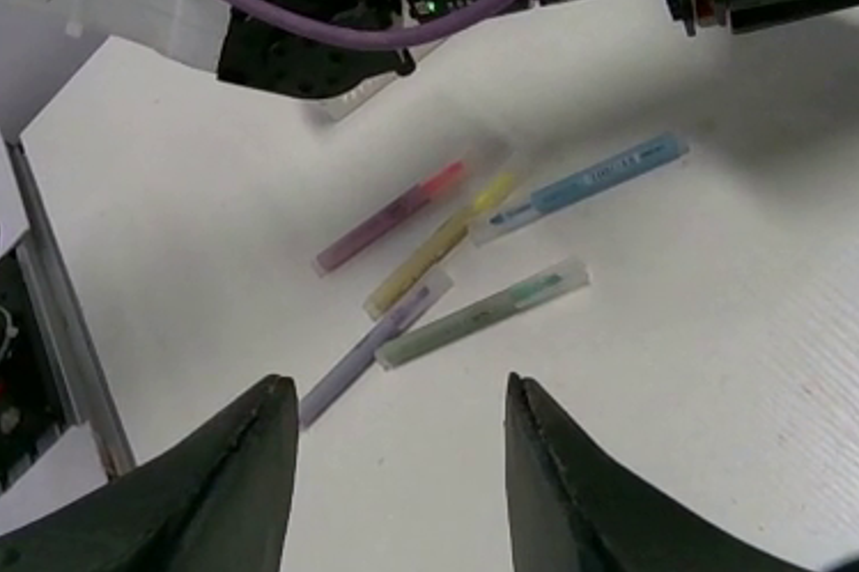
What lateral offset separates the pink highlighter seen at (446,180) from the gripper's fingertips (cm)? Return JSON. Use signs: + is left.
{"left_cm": -0.8}
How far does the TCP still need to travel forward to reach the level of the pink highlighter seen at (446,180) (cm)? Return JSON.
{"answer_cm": 29.1}
